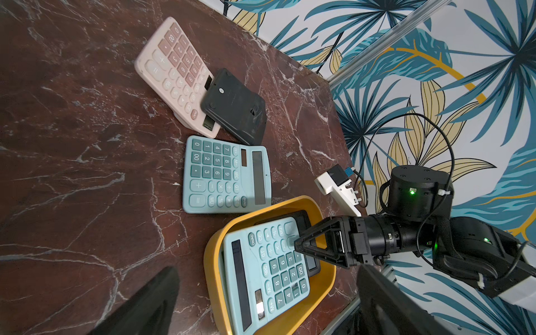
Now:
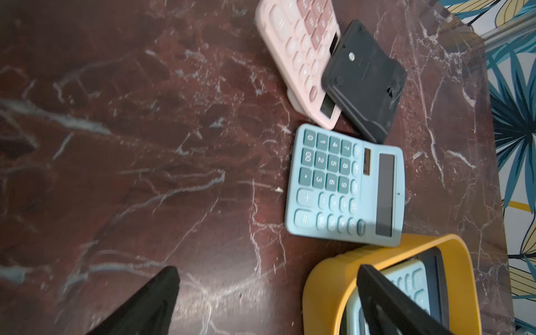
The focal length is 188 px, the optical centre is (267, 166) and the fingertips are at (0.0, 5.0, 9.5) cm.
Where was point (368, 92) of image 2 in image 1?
[237, 112]
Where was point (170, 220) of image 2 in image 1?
[72, 213]
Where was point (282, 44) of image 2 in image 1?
[159, 82]
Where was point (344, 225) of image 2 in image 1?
[231, 201]
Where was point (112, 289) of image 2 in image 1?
[12, 275]
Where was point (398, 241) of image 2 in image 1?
[269, 204]
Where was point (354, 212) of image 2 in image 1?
[237, 191]
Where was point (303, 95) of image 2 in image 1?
[185, 115]
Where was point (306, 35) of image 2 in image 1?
[180, 77]
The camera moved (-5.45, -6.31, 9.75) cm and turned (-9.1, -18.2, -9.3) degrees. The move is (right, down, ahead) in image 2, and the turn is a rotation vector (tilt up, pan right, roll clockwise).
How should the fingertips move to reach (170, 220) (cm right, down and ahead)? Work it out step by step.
Match in image 1: (72, 213)
Lens distortion: small
Without the rotation = (72, 213) rotated by (9.1, 18.2, 9.3) degrees = (168, 155)
Disparity in y = 155 − 220 = -65 px
Pixels from centre = 155 − 166 = -11 px
Depth = (focal length × move down − pixels from centre × move ahead) / disparity = (188 × (-6.31) − (-11) × 9.75) / (-65) = (-1186.28 − (-107.25)) / (-65) = -1079.03 / (-65) = 16.6 cm
Right of the camera ≈ -8.6 cm
Down from the camera ≈ 4.4 cm
From the fingertips = (right, down, depth) − fingertips = (-8.6, 4.4, 16.6) − (0.0, 5.0, 9.5) = (-8.6, -0.6, 7.1) cm
Between the fingers? no
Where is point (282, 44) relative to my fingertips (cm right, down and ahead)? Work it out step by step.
Match in image 1: (159, 82)
Lens distortion: small
Without the rotation = (159, 82) rotated by (9.1, 18.2, 9.3) degrees = (238, 43)
Disparity in x = 238 − 282 = -44 px
Pixels from centre = 238 − 267 = -29 px
Depth = (focal length × move right − pixels from centre × move ahead) / disparity = (188 × (-5.45) − (-29) × 9.75) / (-44) = (-1024.6 − (-282.75)) / (-44) = -741.85 / (-44) = 16.9 cm
Right of the camera ≈ 1.4 cm
Down from the camera ≈ -10.4 cm
From the fingertips = (right, down, depth) − fingertips = (1.4, -10.4, 16.9) − (0.0, 5.0, 9.5) = (1.4, -15.4, 7.4) cm
Between the fingers? no
